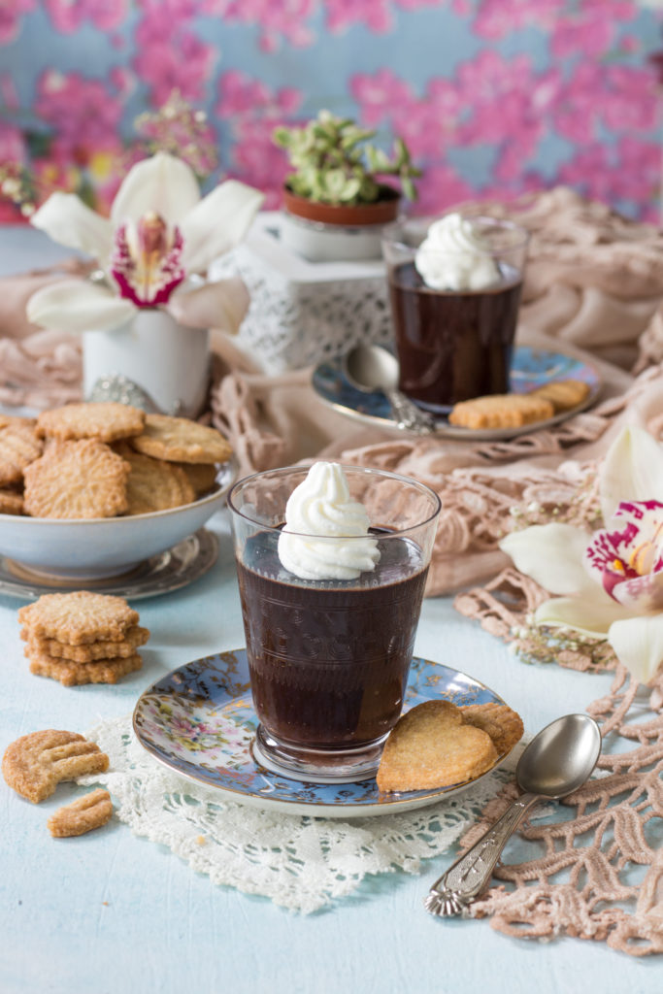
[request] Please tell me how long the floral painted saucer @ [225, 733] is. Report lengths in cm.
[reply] 13.9
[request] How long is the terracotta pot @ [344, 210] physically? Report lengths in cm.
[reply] 6.6
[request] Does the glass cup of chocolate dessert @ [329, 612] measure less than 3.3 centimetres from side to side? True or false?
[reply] false
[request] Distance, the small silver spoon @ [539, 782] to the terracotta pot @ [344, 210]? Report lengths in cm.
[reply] 47.8
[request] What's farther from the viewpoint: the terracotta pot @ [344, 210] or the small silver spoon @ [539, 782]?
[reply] terracotta pot
